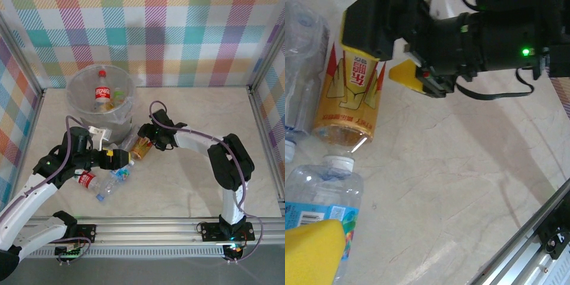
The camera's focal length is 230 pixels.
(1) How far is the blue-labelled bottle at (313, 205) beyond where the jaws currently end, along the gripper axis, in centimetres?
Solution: 8.9
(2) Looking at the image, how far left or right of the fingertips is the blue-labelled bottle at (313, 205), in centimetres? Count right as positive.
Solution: -12.7
